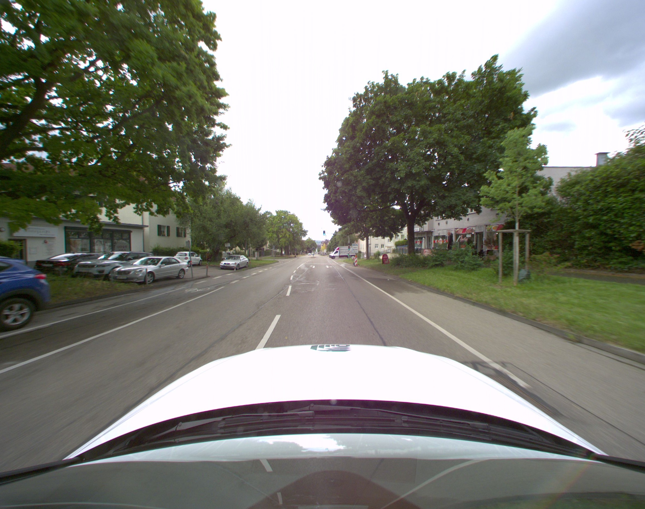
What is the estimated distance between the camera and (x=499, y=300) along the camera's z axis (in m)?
6.49

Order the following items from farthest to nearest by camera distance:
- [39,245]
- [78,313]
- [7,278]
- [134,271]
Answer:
[39,245], [134,271], [78,313], [7,278]

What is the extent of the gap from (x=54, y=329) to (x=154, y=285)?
7.79m

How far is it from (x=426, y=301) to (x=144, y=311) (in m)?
8.48

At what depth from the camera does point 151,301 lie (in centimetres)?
857

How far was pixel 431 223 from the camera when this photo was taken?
32832 millimetres

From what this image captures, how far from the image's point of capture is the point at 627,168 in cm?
871

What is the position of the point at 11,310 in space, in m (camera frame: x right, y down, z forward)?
(-6.84, 1.23, 5.23)

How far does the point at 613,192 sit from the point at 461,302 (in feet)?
25.0

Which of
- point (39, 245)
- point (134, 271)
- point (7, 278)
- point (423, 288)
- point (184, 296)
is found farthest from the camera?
point (39, 245)

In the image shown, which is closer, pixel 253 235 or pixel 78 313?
pixel 78 313

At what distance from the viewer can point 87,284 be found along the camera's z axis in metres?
10.1

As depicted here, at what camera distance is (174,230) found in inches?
1289

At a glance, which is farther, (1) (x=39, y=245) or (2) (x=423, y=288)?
(1) (x=39, y=245)

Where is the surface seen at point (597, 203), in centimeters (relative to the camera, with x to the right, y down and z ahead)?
(1070, -192, 956)

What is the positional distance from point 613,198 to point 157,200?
65.9 ft

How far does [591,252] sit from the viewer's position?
34.5ft

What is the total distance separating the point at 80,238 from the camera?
24.9 m

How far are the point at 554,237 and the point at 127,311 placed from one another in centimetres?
1800

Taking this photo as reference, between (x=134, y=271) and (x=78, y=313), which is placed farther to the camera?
(x=134, y=271)

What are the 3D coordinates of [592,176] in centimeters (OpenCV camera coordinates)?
(1078, -306, 981)

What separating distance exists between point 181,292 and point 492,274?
13.3 m

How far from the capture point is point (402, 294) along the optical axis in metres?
9.31
